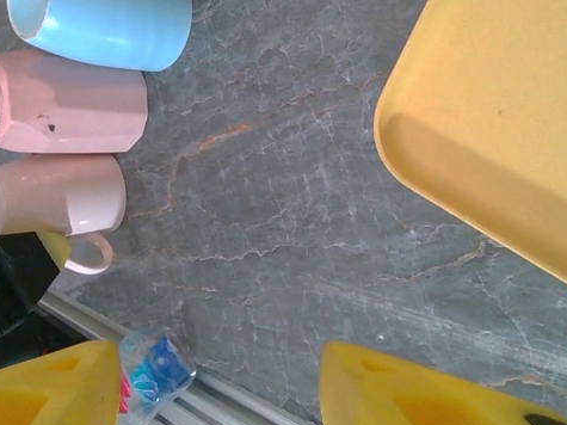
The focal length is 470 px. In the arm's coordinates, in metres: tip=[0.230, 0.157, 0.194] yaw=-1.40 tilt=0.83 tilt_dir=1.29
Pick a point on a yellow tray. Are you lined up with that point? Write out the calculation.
Yellow tray: at (486, 118)
Spot straight below the gripper: (474, 231)
Error right in the image ≈ 0.000 m
Error up in the image ≈ 0.051 m
Image right, in the arm's axes = (cos(yaw), sin(yaw)) = (cos(-1.40), sin(-1.40)) = (0.170, -0.985)
Image up, in the arm's axes = (-sin(yaw), cos(yaw)) = (0.985, 0.170)
Move = error right · image right + error up · image up = 0.000 · (0.170, -0.985) + 0.051 · (0.985, 0.170) = (0.050, 0.009) m
Target = tip + move = (0.230, 0.157) + (0.050, 0.009) = (0.280, 0.166) m
Distance to move = √(0.050² + 0.009²) = 0.051 m
Lined up (within 0.02 m)? 0.051 ≥ 0.02, so no
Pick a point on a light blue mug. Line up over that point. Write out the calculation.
Light blue mug: at (91, 2)
Spot straight below the gripper: (474, 231)
Error right in the image ≈ -0.199 m
Error up in the image ≈ 0.123 m
Image right, in the arm's axes = (cos(yaw), sin(yaw)) = (cos(-1.40), sin(-1.40)) = (0.170, -0.985)
Image up, in the arm's axes = (-sin(yaw), cos(yaw)) = (0.985, 0.170)
Move = error right · image right + error up · image up = -0.199 · (0.170, -0.985) + 0.123 · (0.985, 0.170) = (0.087, 0.217) m
Target = tip + move = (0.230, 0.157) + (0.087, 0.217) = (0.317, 0.374) m
Distance to move = √(0.087² + 0.217²) = 0.234 m
Lined up before the move (within 0.02 m)? 0.234 ≥ 0.02, so no
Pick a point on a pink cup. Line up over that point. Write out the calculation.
Pink cup: at (41, 102)
Spot straight below the gripper: (474, 231)
Error right in the image ≈ -0.253 m
Error up in the image ≈ 0.065 m
Image right, in the arm's axes = (cos(yaw), sin(yaw)) = (cos(-1.40), sin(-1.40)) = (0.170, -0.985)
Image up, in the arm's axes = (-sin(yaw), cos(yaw)) = (0.985, 0.170)
Move = error right · image right + error up · image up = -0.253 · (0.170, -0.985) + 0.065 · (0.985, 0.170) = (0.021, 0.260) m
Target = tip + move = (0.230, 0.157) + (0.021, 0.260) = (0.251, 0.417) m
Distance to move = √(0.021² + 0.260²) = 0.261 m
Lined up before the move (within 0.02 m)? 0.261 ≥ 0.02, so no
